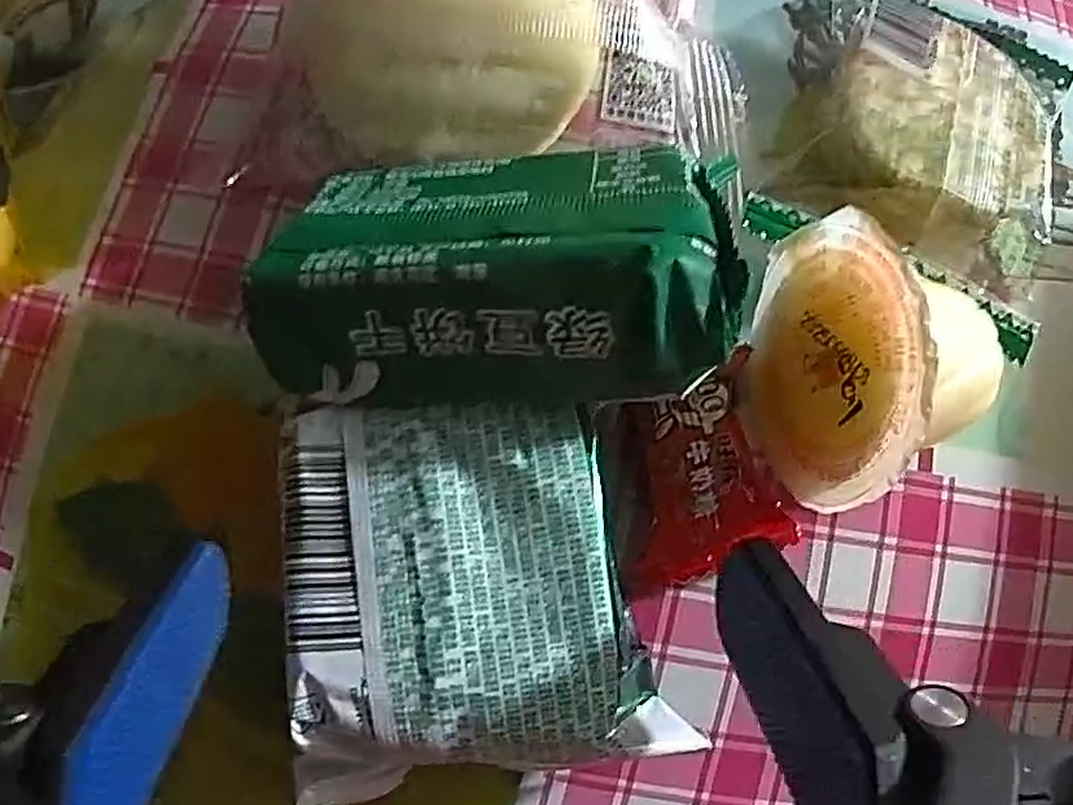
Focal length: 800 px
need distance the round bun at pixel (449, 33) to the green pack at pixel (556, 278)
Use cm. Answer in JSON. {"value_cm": 5.8}
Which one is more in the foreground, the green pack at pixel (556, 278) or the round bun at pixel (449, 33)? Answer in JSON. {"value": "green pack"}
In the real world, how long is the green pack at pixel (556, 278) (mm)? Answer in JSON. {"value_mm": 74}
